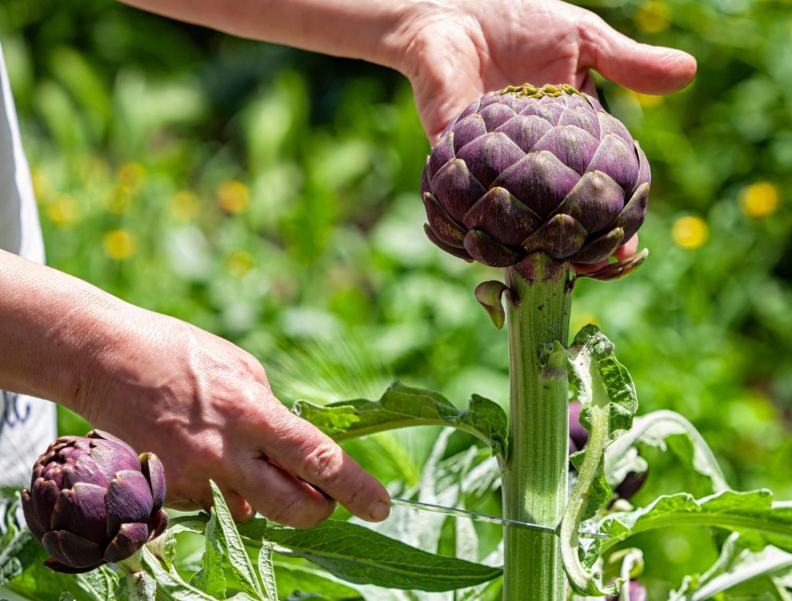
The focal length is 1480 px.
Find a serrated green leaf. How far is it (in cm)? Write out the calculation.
Position in the image: (367, 556)
Opposite edges: (239, 527), (496, 577)
Size in pixels = √((496 - 239)² + (577 - 527)²) = 262 px
True size ≈ 13.2 cm
Depth = focal length × true size / size in pixels = 1480 × 13.2 / 262 = 74.6 cm
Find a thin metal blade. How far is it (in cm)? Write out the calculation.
Position in the image: (485, 517)
Opposite edges: (390, 499), (608, 537)
Size in pixels = √((608 - 390)² + (537 - 499)²) = 221 px
True size ≈ 11.5 cm
Depth = focal length × true size / size in pixels = 1480 × 11.5 / 221 = 77.0 cm
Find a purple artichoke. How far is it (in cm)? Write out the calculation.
Position in the image: (535, 179)
Opposite edges: (421, 187), (650, 173)
Size in pixels = √((650 - 421)² + (187 - 173)²) = 229 px
True size ≈ 10.7 cm
Depth = focal length × true size / size in pixels = 1480 × 10.7 / 229 = 69.2 cm
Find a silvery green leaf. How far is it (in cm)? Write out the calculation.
Position in the image: (603, 430)
Opposite edges: (581, 593), (603, 335)
Size in pixels = √((603 - 581)² + (593 - 335)²) = 259 px
True size ≈ 12.0 cm
Depth = focal length × true size / size in pixels = 1480 × 12.0 / 259 = 68.6 cm
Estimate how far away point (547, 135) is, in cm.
67.9
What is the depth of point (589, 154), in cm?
67.9
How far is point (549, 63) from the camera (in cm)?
101.5
